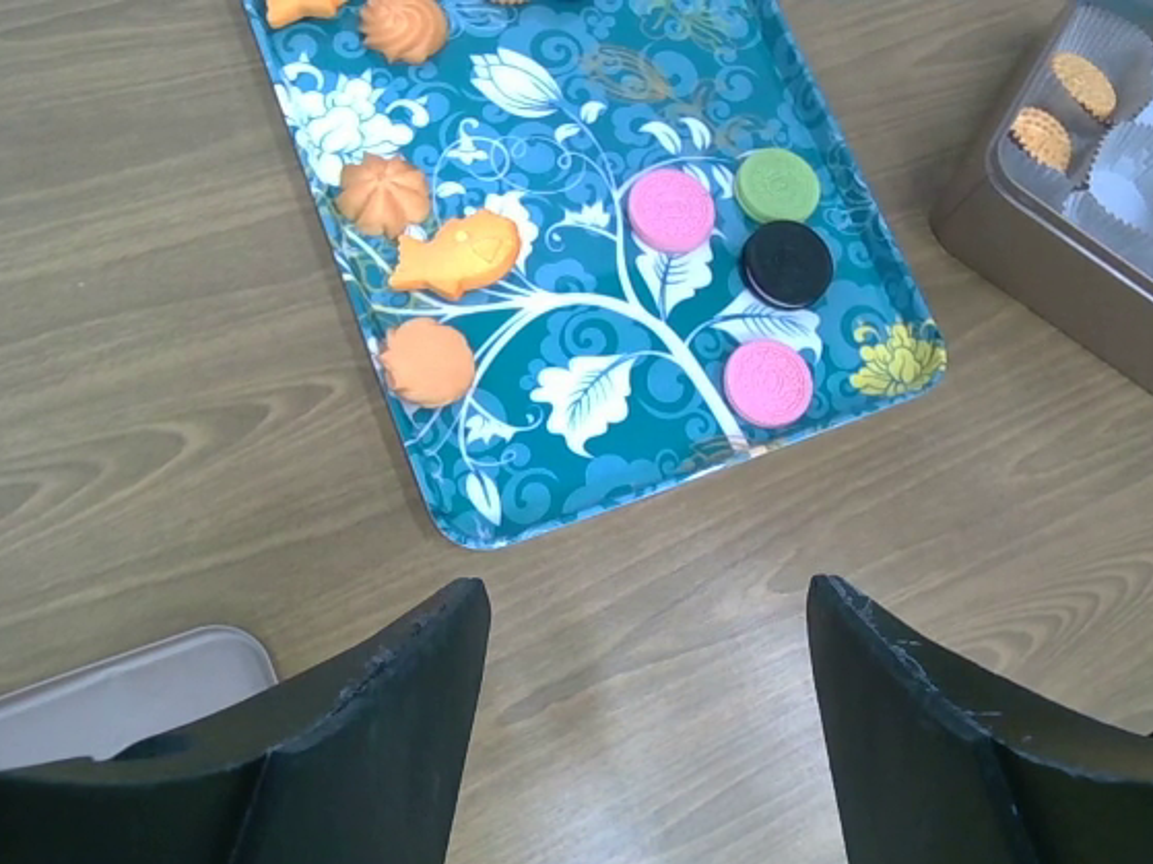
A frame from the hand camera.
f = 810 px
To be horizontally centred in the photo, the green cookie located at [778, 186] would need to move left.
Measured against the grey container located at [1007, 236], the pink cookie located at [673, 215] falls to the left in the image.
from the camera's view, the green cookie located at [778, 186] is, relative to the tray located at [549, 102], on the right.
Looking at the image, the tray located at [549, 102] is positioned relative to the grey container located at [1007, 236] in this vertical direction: up.
